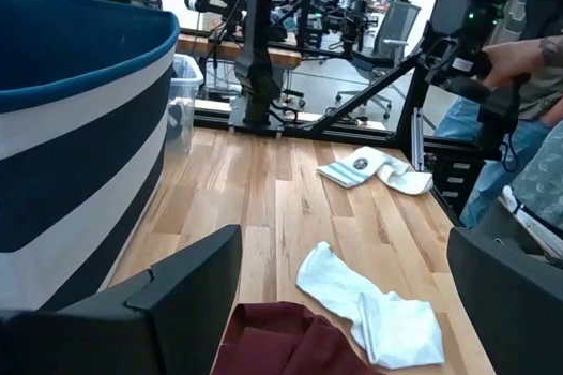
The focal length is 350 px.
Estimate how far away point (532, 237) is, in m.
2.658
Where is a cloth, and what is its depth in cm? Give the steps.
Position in the image: (394, 330)
Edges: (299, 273), (444, 358)
Size in pixels = sqrt((444 - 299)^2 + (358 - 273)^2) = 168 px
Real size: about 20.0 cm
Depth = focal length * real size / size in pixels = 350 * 20.0 / 168 = 41.7 cm
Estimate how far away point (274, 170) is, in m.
0.721
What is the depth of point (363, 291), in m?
0.453
